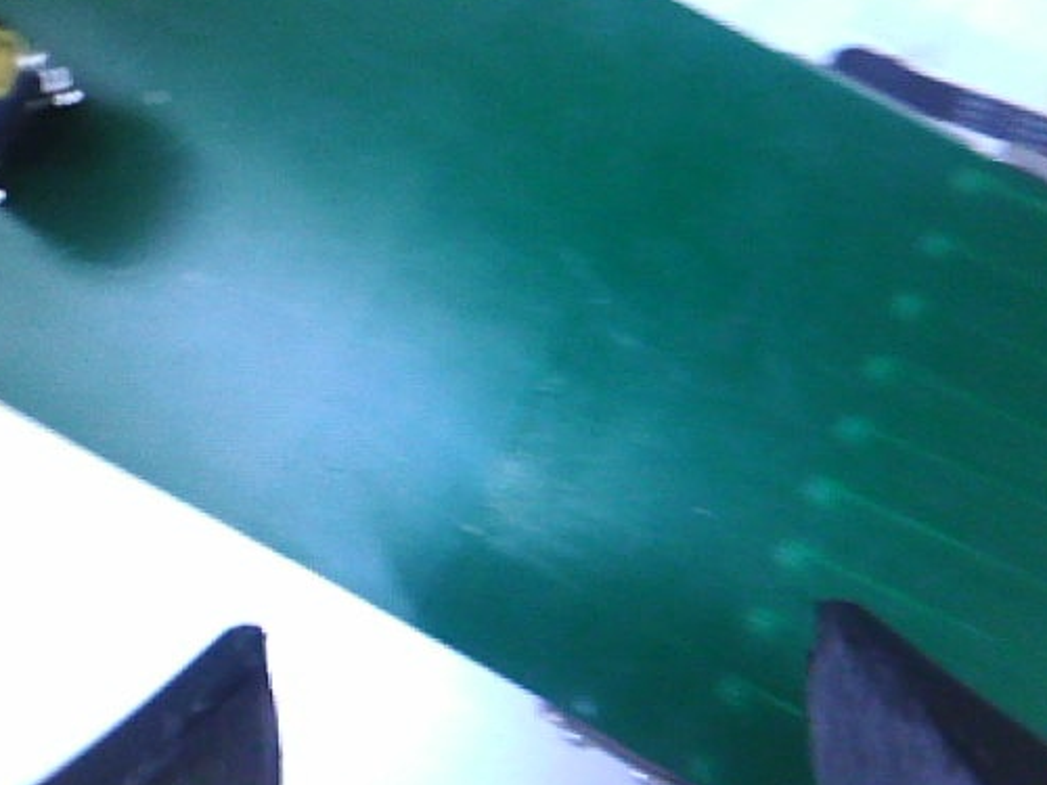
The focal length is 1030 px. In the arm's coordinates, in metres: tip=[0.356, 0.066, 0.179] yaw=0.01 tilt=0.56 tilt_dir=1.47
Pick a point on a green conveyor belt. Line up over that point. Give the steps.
Green conveyor belt: at (528, 300)
Going straight down, the gripper lands at: (528, 663)
Offset right in the image ≈ 0.002 m
Offset up in the image ≈ 0.075 m
Image right, in the arm's axes = (cos(yaw), sin(yaw)) = (cos(0.01), sin(0.01)) = (1.000, 0.010)
Image up, in the arm's axes = (-sin(yaw), cos(yaw)) = (-0.010, 1.000)
Move = offset right × image right + offset up × image up = 0.002 × (1.000, 0.010) + 0.075 × (-0.010, 1.000) = (0.001, 0.075) m
Target = tip + move = (0.356, 0.066) + (0.001, 0.075) = (0.357, 0.141) m
Length of the move = √(0.001² + 0.075²) = 0.075 m
Lined up before the move (within 0.02 m)? 0.075 ≥ 0.02, so no
